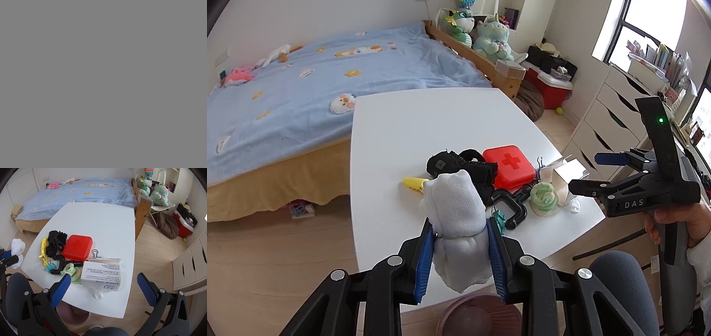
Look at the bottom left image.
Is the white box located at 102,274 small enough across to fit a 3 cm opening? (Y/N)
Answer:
N
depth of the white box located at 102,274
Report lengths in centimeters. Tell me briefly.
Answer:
Close to 12.3 cm.
